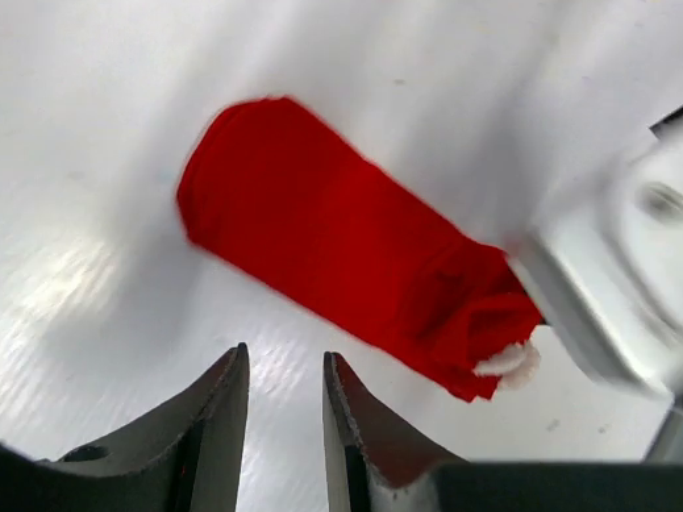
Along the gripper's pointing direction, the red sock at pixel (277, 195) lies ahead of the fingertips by 11.7 centimetres.
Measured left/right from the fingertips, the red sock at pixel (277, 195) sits 1.0 centimetres to the left.
